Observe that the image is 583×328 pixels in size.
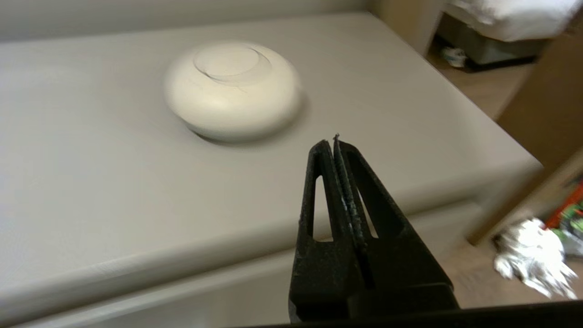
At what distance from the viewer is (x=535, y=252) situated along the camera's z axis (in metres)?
0.909
